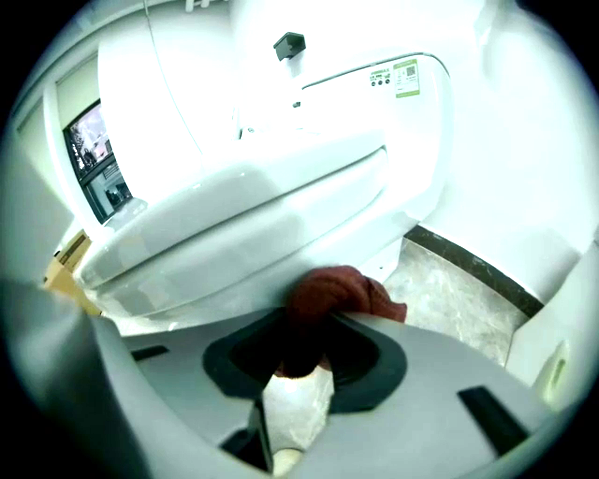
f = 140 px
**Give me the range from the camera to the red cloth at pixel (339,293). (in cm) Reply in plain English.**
About 9.2 cm from the camera.

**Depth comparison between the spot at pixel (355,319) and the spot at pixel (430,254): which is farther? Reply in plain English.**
The more distant is the spot at pixel (430,254).

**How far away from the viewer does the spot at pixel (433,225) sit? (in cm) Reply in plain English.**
Its depth is about 47.7 cm.

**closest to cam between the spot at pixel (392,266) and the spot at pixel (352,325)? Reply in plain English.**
The spot at pixel (352,325).

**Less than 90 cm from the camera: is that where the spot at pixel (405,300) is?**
Yes

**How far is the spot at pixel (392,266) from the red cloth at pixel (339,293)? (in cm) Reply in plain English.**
About 52.5 cm.

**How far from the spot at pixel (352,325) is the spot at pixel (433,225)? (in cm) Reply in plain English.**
Looks like 67.7 cm.

